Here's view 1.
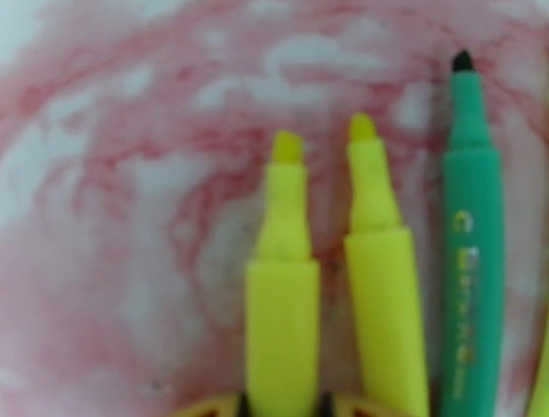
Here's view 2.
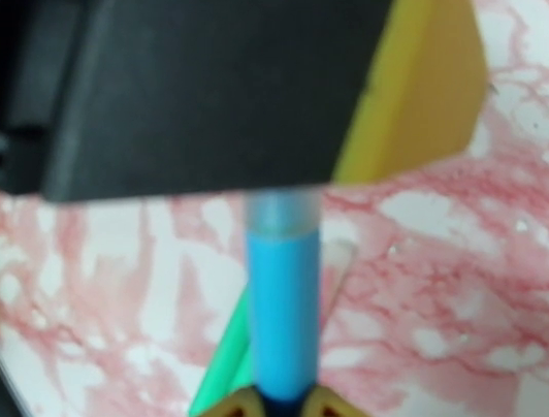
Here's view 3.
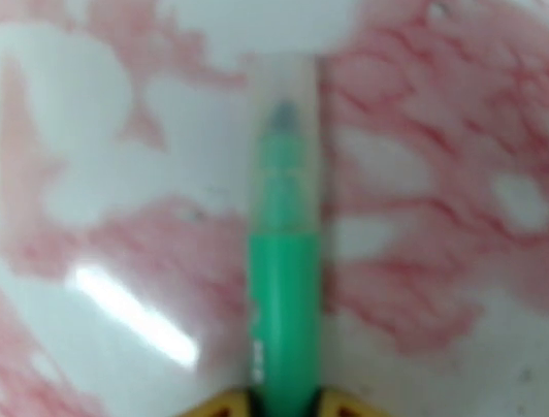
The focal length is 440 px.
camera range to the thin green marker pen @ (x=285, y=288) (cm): 8.3
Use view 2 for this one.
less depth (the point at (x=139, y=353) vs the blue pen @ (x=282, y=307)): blue pen @ (x=282, y=307)
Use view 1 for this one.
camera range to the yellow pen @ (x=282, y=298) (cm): 8.4
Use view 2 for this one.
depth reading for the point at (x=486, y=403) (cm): 16.8
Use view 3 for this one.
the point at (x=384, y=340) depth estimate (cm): 9.4
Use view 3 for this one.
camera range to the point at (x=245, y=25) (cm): 9.6
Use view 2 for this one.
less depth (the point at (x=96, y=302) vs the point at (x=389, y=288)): point at (x=389, y=288)
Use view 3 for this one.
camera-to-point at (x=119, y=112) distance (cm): 9.8
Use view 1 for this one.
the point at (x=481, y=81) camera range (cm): 10.4
